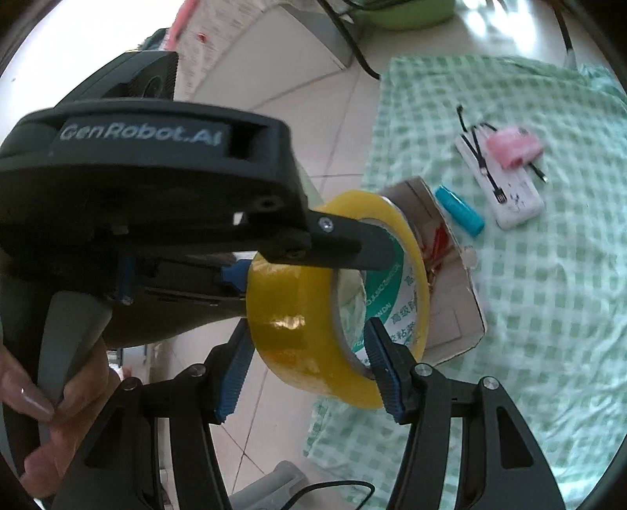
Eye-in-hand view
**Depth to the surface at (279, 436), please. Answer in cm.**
48.6 cm

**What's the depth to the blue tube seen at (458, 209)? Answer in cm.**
28.0 cm

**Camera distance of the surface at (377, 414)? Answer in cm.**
34.3 cm

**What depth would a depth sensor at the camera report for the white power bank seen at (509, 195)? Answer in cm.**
23.4 cm

